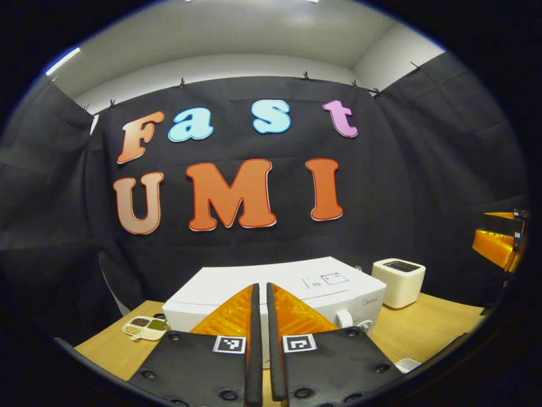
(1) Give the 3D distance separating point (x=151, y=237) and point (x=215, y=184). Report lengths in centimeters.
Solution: Around 40cm, point to point.
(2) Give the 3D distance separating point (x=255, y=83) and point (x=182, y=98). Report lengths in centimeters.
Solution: Around 43cm, point to point.
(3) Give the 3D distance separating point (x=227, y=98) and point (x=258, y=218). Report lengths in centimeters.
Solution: Around 73cm, point to point.
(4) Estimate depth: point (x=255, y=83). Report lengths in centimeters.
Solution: About 82cm from the camera.
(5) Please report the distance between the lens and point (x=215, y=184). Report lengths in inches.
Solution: About 28in from the camera.
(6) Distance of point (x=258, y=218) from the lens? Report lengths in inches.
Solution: 29in.
